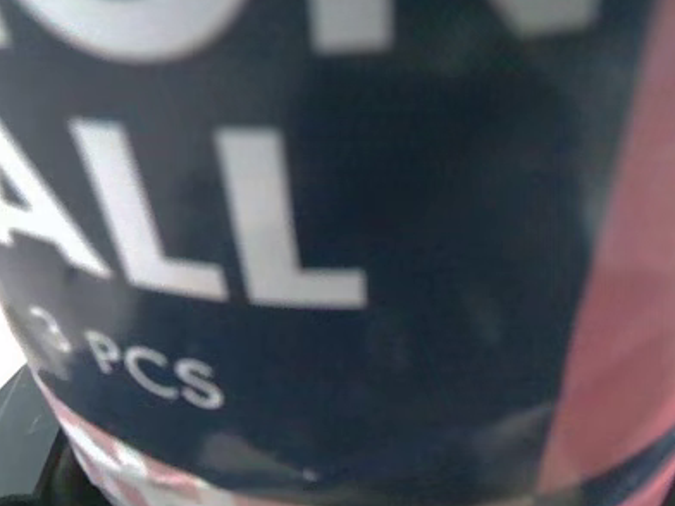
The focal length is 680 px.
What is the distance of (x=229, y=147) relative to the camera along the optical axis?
3.6cm

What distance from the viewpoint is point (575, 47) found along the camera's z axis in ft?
0.112

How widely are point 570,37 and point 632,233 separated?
1.3 cm

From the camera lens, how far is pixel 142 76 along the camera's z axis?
0.035 metres

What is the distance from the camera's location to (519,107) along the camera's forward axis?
3.5 centimetres

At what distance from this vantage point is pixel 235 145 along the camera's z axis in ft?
0.117

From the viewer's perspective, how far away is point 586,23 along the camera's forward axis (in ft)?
0.111

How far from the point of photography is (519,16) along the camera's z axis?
0.109 ft

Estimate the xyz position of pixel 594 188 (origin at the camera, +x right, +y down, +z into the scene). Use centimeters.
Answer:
(1.4, -0.4, 3.8)

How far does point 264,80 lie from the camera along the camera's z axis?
0.034 metres

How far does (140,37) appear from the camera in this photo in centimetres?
3.4

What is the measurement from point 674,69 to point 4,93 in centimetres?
3.7

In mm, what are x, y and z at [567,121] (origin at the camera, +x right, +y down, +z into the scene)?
(12, -7, 36)

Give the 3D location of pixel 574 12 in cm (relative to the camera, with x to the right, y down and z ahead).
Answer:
(1.1, -1.2, 3.4)
